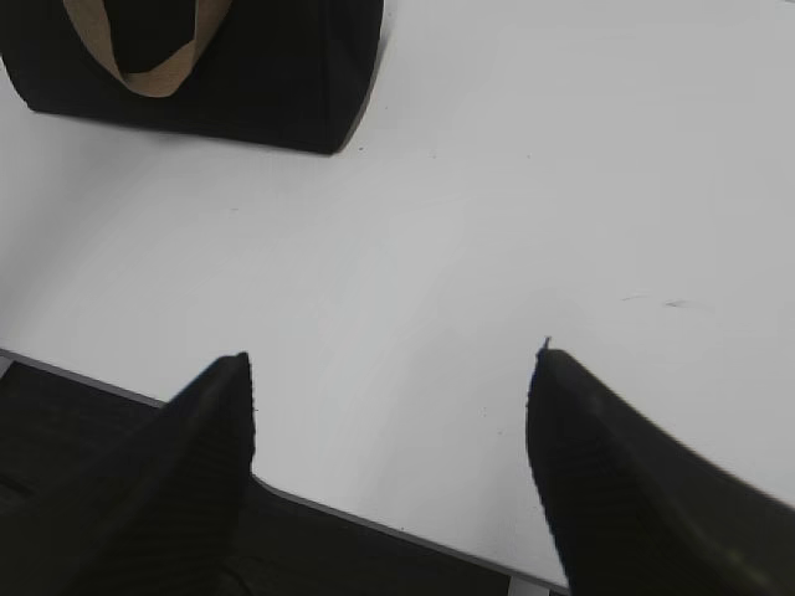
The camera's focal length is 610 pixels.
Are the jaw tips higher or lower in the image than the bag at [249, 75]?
In the image, the jaw tips appear lower than the bag at [249, 75].
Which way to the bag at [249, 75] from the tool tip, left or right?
The answer is left.
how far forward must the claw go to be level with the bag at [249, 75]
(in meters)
0.326 meters more.
